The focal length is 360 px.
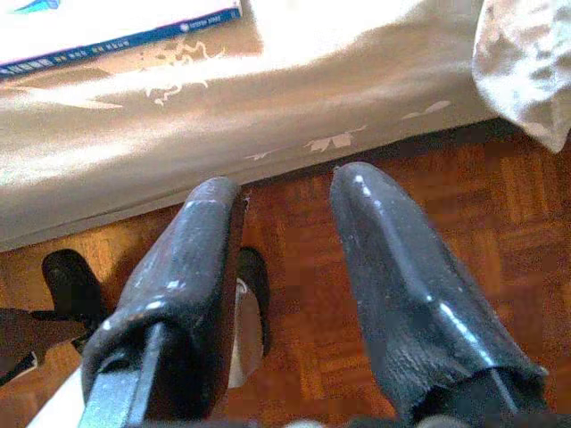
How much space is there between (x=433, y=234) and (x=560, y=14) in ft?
0.56

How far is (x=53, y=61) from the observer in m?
0.22

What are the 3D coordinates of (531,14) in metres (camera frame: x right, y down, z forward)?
(0.122, -0.096, 0.174)

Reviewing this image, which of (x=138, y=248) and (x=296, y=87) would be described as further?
(x=138, y=248)

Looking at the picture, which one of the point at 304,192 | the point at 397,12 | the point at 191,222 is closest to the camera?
the point at 191,222

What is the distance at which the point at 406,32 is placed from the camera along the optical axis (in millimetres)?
221

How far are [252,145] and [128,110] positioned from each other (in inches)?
3.65

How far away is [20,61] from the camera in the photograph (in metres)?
0.22

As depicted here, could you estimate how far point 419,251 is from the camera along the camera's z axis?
6.0cm

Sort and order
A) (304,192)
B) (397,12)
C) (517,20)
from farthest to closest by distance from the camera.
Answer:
(304,192)
(397,12)
(517,20)

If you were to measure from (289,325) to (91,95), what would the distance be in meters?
0.57

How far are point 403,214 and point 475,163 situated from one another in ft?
2.34

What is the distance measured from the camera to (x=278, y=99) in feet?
0.80

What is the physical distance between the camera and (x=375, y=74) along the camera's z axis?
241mm

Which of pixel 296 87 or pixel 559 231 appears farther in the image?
pixel 559 231

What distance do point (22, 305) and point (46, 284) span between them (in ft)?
0.20

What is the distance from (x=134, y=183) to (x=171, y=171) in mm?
31

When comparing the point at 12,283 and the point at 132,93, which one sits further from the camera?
the point at 12,283

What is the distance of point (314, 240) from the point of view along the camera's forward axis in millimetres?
676

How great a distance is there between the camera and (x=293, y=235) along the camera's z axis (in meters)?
0.68

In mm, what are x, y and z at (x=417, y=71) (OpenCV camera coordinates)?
(93, -96, 244)

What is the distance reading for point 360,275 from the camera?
7.6 centimetres

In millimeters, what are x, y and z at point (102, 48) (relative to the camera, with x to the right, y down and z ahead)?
(-111, -99, 217)
